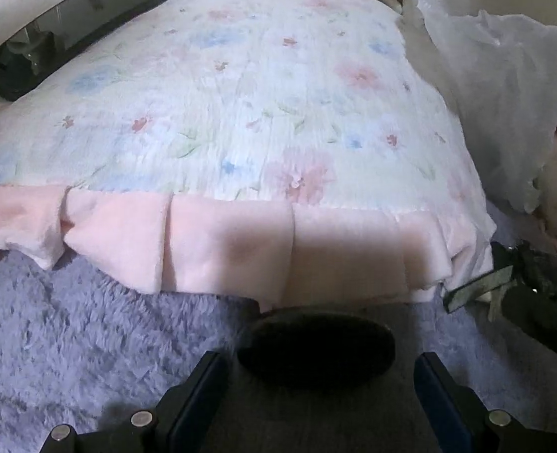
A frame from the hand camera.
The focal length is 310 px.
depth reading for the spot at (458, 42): 143 mm.
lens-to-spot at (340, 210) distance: 134 mm.
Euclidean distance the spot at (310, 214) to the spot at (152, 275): 69 mm.
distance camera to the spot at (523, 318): 102 mm.
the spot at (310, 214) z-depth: 131 mm.
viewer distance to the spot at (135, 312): 113 mm.
